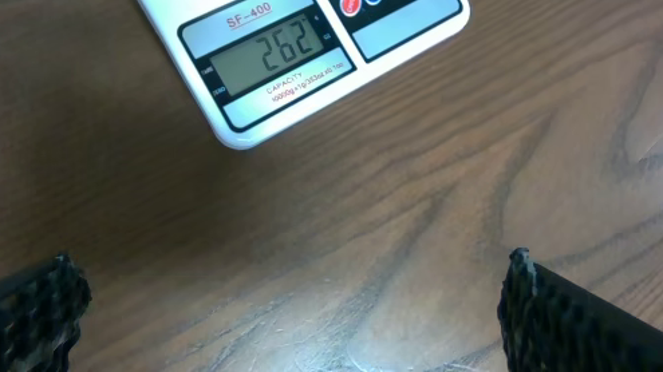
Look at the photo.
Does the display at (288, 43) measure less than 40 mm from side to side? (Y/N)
Y.
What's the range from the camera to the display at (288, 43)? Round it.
Roughly 20 cm from the viewpoint.
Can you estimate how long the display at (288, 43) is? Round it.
It comes to about 5 cm.
